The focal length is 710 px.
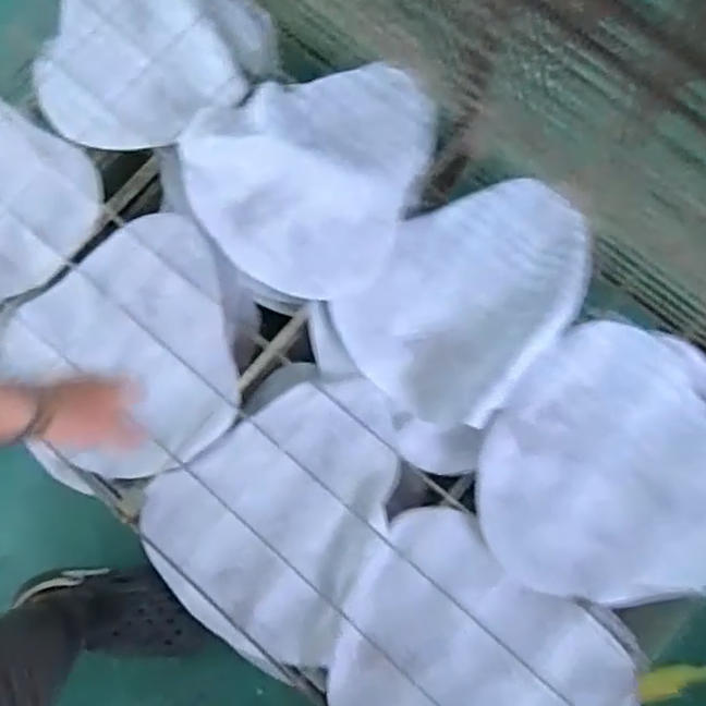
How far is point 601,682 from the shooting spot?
2.717 feet

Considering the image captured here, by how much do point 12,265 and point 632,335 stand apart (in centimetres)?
82.7

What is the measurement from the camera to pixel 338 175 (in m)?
0.95

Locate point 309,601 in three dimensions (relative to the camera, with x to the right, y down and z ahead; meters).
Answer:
(-0.051, 0.296, 0.842)

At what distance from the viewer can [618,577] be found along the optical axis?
853 millimetres

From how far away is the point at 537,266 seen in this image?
36.40 inches

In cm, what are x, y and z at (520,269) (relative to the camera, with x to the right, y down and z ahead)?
(21.8, -10.9, 92.4)

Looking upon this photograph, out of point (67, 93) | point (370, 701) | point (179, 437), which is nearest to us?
point (370, 701)

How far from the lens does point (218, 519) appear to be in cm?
88.3

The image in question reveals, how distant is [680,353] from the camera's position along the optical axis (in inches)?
35.40

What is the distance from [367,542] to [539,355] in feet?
1.03

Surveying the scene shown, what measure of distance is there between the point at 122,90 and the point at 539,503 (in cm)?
80.1

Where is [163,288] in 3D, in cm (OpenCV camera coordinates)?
(-25.5, -8.7, 95.4)

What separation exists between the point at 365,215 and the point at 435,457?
0.33 meters

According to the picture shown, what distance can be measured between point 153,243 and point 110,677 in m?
0.65

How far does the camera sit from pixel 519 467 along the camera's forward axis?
0.88 m

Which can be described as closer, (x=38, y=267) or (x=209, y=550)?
(x=209, y=550)

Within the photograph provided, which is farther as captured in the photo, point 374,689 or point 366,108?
point 366,108

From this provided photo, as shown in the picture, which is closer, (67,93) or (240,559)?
(240,559)

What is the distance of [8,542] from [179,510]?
471 millimetres

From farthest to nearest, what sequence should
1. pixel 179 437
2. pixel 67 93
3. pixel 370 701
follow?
1. pixel 67 93
2. pixel 179 437
3. pixel 370 701

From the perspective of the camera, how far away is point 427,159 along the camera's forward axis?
0.97 meters

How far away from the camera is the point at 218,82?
1.00 meters
